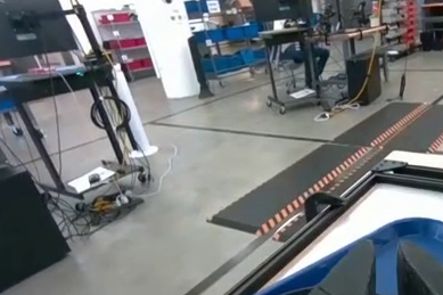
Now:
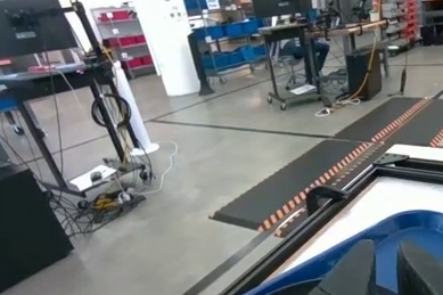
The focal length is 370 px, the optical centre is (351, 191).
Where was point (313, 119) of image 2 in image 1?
[312, 123]
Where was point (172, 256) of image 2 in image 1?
[169, 260]
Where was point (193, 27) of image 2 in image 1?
[193, 31]
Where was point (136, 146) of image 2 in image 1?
[134, 148]
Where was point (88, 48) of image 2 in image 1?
[88, 50]
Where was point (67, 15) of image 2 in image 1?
[68, 17]
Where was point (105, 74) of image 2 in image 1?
[105, 76]
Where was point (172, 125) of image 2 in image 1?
[171, 128]
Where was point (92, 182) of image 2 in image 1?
[90, 184]
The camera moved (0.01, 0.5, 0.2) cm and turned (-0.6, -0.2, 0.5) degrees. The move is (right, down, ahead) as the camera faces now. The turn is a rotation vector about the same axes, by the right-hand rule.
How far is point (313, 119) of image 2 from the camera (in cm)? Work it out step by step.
Same point in image 1: (312, 123)
Lens distortion: small
With the camera's turn undone = (312, 123) rotated by (0.6, 0.2, -0.5) degrees = (313, 119)
Parallax in x = 313 - 313 = 0 px, too small to triangulate
Depth by eye ≈ 419.3 cm
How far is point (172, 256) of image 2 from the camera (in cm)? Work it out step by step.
Same point in image 1: (169, 260)
Lens distortion: small
With the camera's turn undone = (169, 260) rotated by (0.6, 0.2, -0.5) degrees = (172, 257)
Parallax in y = 257 - 256 = 1 px, too small to triangulate
Depth by eye ≈ 215.4 cm
